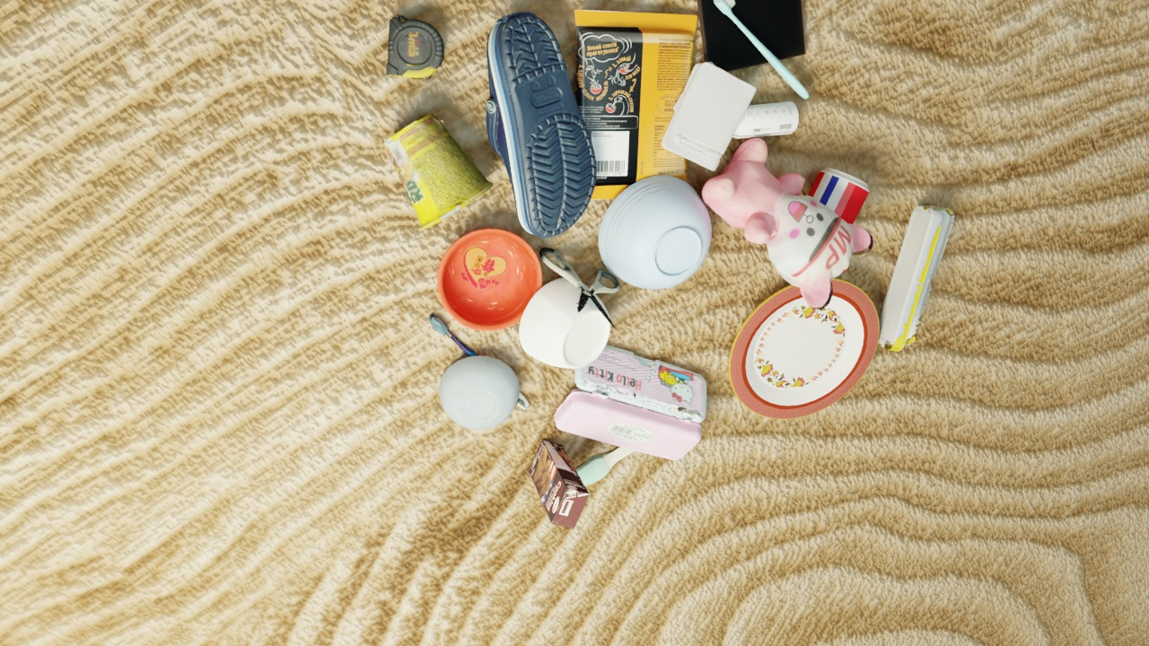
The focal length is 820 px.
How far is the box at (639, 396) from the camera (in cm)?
113.2
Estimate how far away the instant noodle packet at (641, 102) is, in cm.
101.1
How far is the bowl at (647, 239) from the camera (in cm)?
103.7
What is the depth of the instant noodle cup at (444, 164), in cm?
94.9
